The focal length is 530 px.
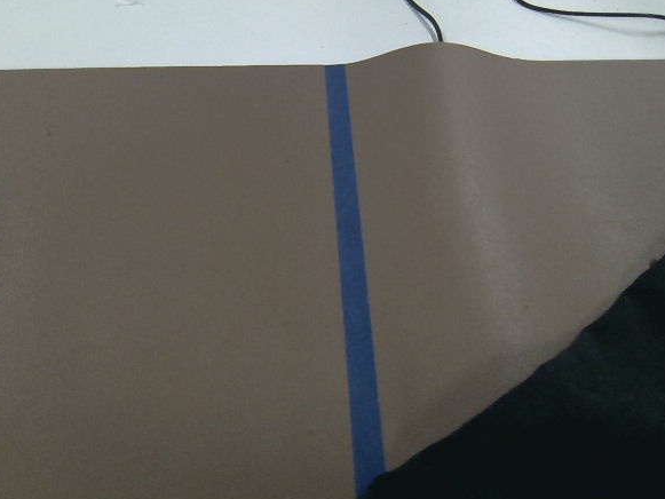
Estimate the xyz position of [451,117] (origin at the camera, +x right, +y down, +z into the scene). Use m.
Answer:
(0.055, -0.061, 0.246)

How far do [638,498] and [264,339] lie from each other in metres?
0.131

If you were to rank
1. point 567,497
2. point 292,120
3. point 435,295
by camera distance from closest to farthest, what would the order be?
point 567,497 < point 435,295 < point 292,120

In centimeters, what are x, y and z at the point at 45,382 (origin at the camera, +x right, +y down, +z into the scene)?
(-9.9, 4.6, 18.3)

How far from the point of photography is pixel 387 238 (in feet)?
0.703

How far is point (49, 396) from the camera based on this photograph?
0.594 feet

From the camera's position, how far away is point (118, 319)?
0.195 metres

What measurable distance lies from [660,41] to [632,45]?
0.089ft

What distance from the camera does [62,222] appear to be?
0.215m

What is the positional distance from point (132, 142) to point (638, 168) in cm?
22.5

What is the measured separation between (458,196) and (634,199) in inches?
2.99

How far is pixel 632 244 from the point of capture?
216 mm

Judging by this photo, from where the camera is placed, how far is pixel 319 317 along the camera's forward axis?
7.75 inches

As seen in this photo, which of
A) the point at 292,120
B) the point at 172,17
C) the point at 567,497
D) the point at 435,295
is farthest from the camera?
the point at 172,17

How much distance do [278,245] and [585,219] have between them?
128mm

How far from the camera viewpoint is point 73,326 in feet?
0.635

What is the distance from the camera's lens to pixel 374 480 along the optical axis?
168 millimetres

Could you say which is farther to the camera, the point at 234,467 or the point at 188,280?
the point at 188,280

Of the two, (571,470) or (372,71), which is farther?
(372,71)

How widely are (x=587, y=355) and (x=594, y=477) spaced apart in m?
0.041

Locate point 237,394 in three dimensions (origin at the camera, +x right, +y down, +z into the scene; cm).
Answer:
(-3.3, 5.0, 18.2)

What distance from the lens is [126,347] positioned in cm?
19.0

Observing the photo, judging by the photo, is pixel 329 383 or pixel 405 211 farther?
pixel 405 211
